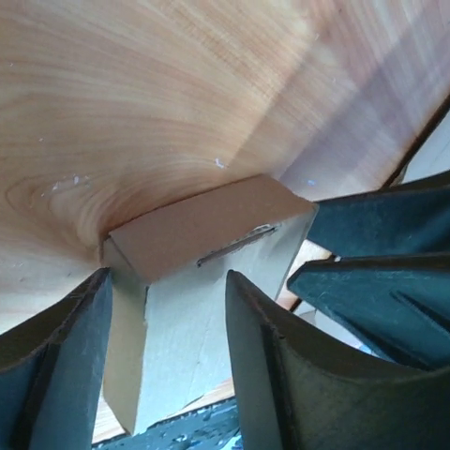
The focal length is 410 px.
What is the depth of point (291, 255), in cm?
18.1
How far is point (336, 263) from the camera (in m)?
0.149
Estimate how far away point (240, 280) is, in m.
0.130
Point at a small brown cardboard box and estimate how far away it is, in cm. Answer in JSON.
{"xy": [234, 229], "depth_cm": 15.1}
